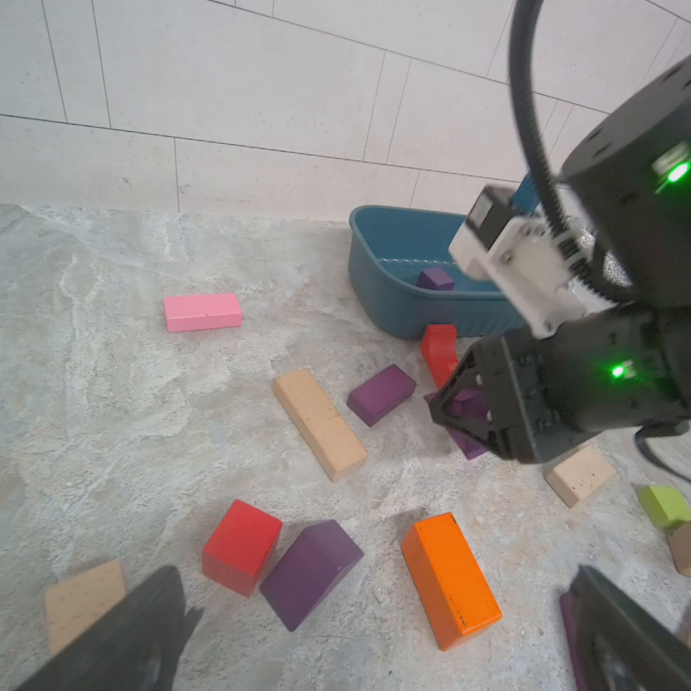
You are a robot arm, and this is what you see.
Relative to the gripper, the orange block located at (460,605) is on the right.
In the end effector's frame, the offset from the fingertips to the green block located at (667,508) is 22.6 centimeters right, 16.6 centimeters down and 16.6 centimeters forward.
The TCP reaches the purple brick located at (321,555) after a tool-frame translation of 3.3 centimeters left, 10.2 centimeters down and 8.0 centimeters forward.
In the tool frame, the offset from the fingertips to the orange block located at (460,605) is 4.2 centimeters right, 12.8 centimeters down and 7.0 centimeters forward.
